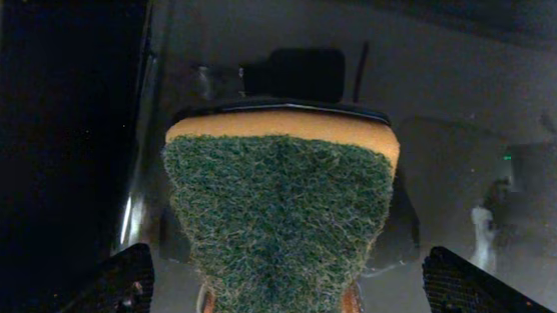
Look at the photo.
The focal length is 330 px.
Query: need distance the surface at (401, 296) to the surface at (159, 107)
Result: Looks like 9.9 centimetres.
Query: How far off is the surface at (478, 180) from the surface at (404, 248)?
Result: It's about 3.2 centimetres.
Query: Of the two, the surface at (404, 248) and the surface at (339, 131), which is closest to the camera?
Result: Going with the surface at (339, 131).
